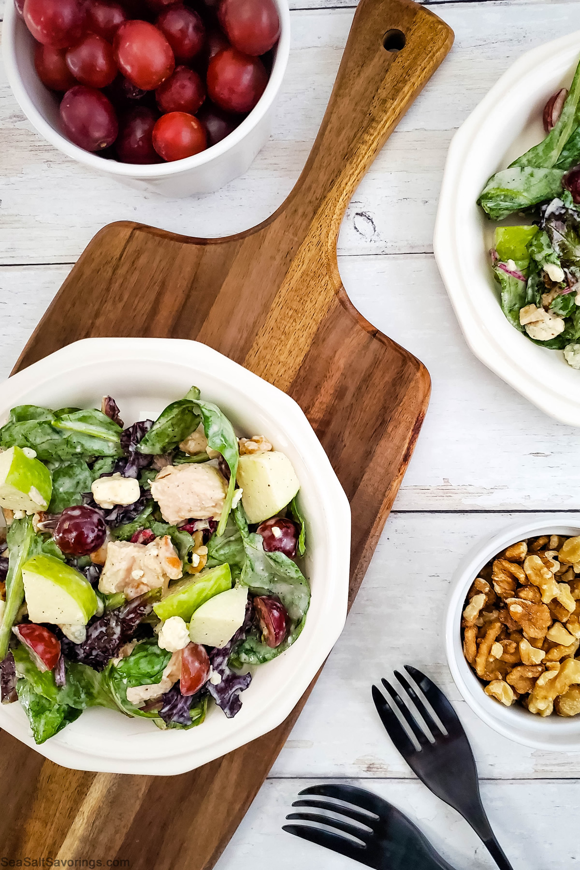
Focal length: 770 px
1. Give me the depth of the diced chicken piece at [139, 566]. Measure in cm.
29.8 centimeters
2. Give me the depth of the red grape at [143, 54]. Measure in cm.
28.8 centimeters
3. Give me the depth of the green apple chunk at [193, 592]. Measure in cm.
28.6 centimeters
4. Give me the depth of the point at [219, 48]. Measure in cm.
30.6 centimeters
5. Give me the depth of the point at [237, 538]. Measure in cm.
30.4 centimeters
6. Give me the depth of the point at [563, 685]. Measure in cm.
33.4 centimeters
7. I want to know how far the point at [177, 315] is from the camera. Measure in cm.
35.1 centimeters
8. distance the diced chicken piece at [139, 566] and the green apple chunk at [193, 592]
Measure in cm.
2.6 centimeters
